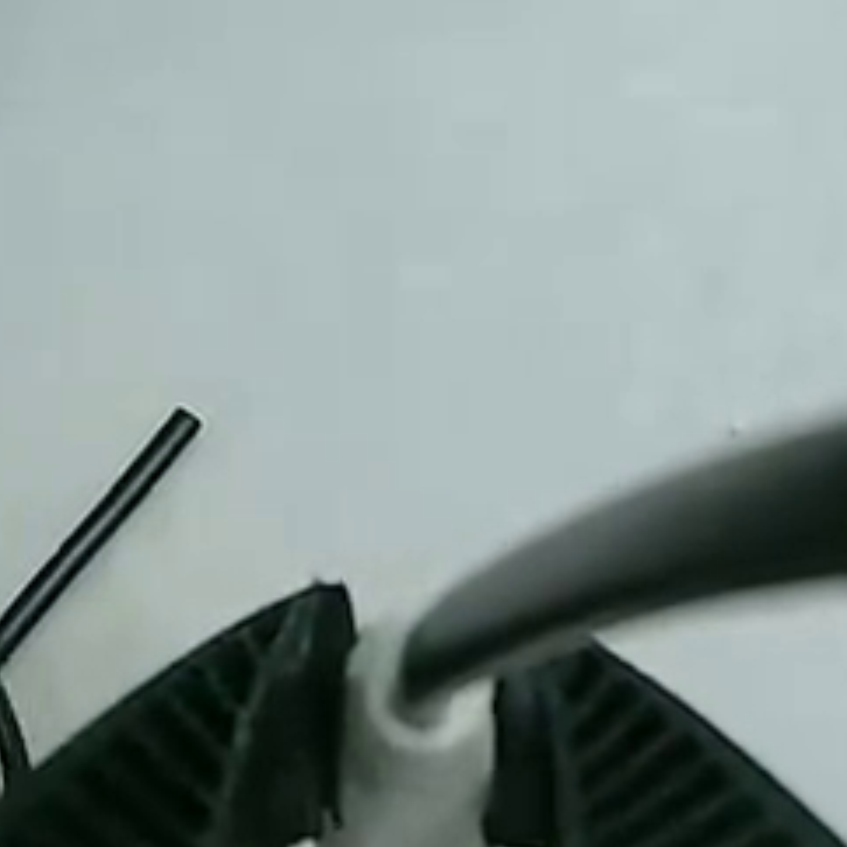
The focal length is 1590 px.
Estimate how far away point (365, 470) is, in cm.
25.9
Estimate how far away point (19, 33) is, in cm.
31.4
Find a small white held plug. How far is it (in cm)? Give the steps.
Position in the image: (407, 820)
Edge pixels: (341, 773), (491, 773)
Span in the image = 491 − 341 = 150 px
Real span ≈ 1.2 cm
Distance from the camera = focal length × real span / span in the image = 1590 × 1.2 / 150 = 12.7 cm
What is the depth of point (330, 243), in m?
0.279
